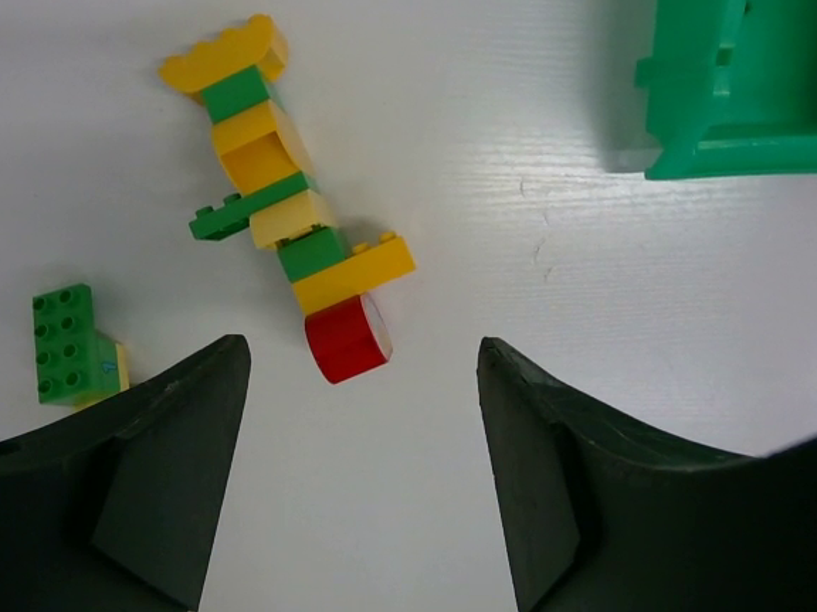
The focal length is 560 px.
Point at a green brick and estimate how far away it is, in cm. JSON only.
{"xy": [319, 250], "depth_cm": 28.6}
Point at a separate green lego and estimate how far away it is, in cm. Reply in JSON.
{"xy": [81, 369], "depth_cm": 30.2}
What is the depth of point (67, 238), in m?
0.327
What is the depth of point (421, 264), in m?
0.334
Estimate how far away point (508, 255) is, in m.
0.333
